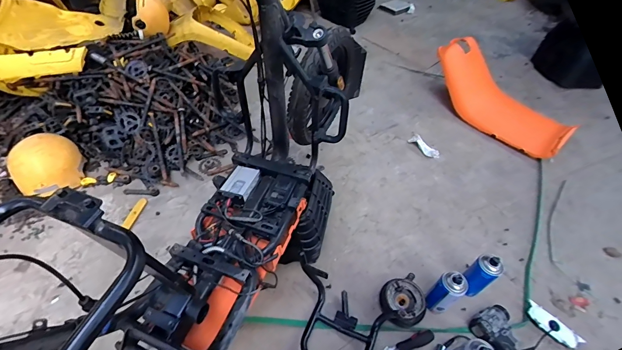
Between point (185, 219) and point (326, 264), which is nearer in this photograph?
point (326, 264)

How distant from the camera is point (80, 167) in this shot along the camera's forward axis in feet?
3.771

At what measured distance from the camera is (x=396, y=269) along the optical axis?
1002mm

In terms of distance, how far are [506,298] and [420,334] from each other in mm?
340

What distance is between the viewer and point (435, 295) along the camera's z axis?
89.6cm

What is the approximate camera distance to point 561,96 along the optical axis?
1.827 metres

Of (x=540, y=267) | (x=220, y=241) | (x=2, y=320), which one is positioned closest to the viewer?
(x=220, y=241)

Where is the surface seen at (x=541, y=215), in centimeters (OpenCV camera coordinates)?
(85.2, 14.9, 115.6)

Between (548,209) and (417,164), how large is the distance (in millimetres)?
507

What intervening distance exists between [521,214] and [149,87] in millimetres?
1499

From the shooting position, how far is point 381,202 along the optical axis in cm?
116.1

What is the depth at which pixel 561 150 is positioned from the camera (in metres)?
1.312

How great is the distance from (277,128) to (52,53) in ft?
2.910

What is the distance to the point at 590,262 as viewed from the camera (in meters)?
1.042

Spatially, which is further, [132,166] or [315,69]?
[132,166]

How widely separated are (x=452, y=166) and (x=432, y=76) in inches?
27.40

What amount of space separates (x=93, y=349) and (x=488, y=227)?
4.207 ft

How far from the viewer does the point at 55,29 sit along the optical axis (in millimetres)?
1384

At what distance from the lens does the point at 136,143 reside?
1187 millimetres

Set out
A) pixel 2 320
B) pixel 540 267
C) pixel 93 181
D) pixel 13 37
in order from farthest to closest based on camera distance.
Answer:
pixel 13 37 > pixel 93 181 > pixel 540 267 > pixel 2 320

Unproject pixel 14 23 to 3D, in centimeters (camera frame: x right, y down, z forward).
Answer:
(-125.2, -63.8, 132.2)

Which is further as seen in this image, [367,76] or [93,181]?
[367,76]

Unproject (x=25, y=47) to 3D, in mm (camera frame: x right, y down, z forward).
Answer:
(-1188, -529, 1303)
